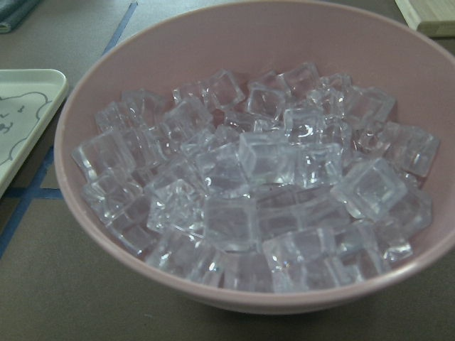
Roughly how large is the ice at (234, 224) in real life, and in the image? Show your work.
True size ≈ 2.3 cm
Edges: (205, 224), (257, 224)
Apparent size = 257 − 205 = 52 px
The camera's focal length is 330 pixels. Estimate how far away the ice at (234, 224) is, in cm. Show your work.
Depth = focal length × true size ÷ apparent size = 330 × 2.3 ÷ 52 = 14.6 cm
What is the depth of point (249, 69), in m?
0.243
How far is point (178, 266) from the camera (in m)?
0.132
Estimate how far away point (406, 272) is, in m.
0.103
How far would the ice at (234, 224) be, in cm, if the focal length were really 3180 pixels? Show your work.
Depth = focal length × true size ÷ apparent size = 3180 × 2.3 ÷ 52 = 140.7 cm
